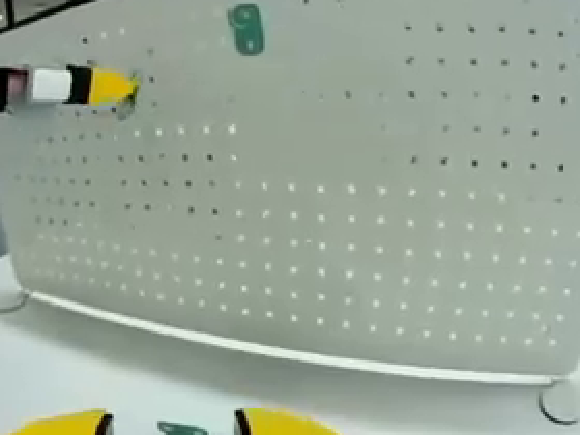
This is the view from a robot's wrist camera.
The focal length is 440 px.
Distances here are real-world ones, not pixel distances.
The Euclidean distance from pixel (245, 110) to pixel (179, 32) measures 0.094 m.
From the lens, pixel (179, 32) is about 0.358 m away.
Pixel (411, 417) and pixel (301, 363) sit about 0.130 m from each other.
